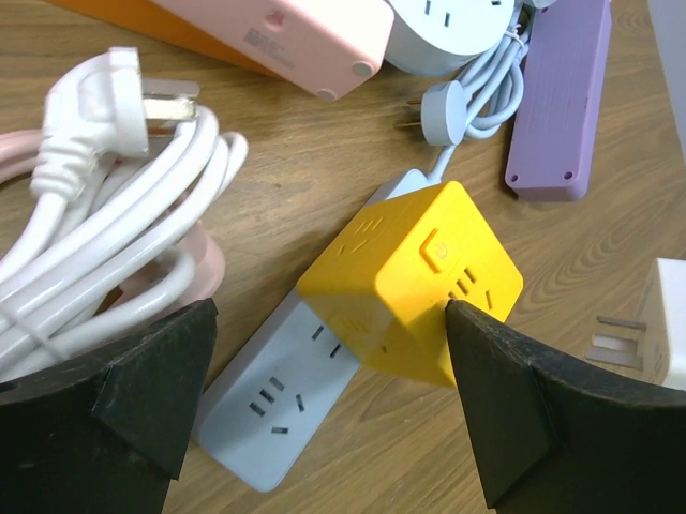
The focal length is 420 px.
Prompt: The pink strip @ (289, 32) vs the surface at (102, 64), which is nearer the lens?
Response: the surface at (102, 64)

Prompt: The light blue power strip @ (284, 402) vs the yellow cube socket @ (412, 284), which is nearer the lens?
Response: the yellow cube socket

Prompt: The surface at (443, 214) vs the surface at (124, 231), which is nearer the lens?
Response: the surface at (124, 231)

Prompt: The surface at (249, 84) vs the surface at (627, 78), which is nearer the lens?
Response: the surface at (249, 84)

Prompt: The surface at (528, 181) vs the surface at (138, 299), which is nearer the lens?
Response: the surface at (138, 299)

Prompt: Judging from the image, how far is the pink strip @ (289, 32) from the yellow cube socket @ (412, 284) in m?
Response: 0.103 metres

